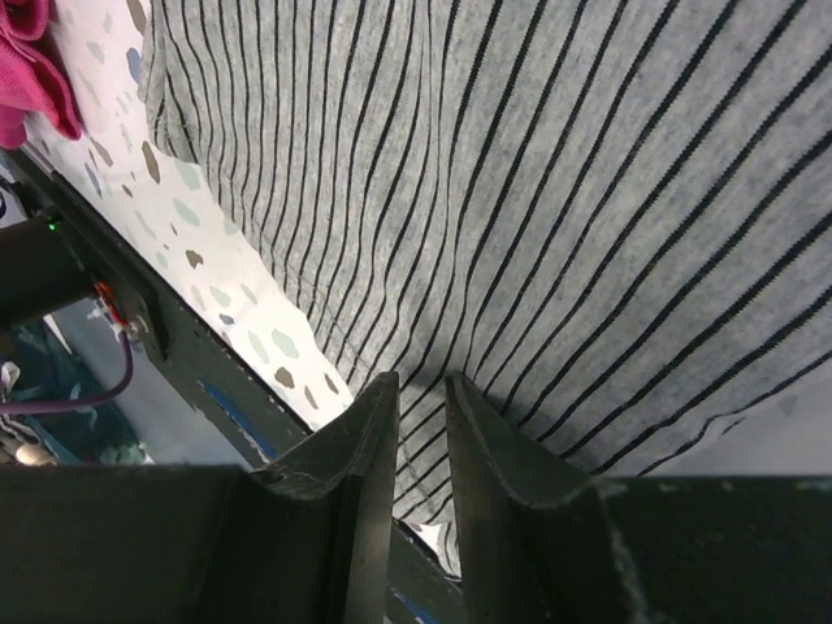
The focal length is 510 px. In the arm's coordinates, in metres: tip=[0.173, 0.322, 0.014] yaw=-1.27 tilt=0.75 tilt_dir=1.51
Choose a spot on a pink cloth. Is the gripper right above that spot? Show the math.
Pink cloth: at (33, 85)
Going straight down, the gripper lands at: (436, 369)
Gap right in the picture ≈ -0.235 m
Gap up in the picture ≈ 0.053 m
Picture right, in the arm's axes = (cos(yaw), sin(yaw)) = (cos(-1.27), sin(-1.27)) = (0.296, -0.955)
Picture up, in the arm's axes = (-sin(yaw), cos(yaw)) = (0.955, 0.296)
Move = gap right · picture right + gap up · picture up = -0.235 · (0.296, -0.955) + 0.053 · (0.955, 0.296) = (-0.019, 0.240) m
Target = tip + move = (0.173, 0.322) + (-0.019, 0.240) = (0.154, 0.562) m
Distance to move = √((-0.019)² + 0.240²) = 0.241 m
Lined up (within 0.02 m)? 0.241 ≥ 0.02, so no
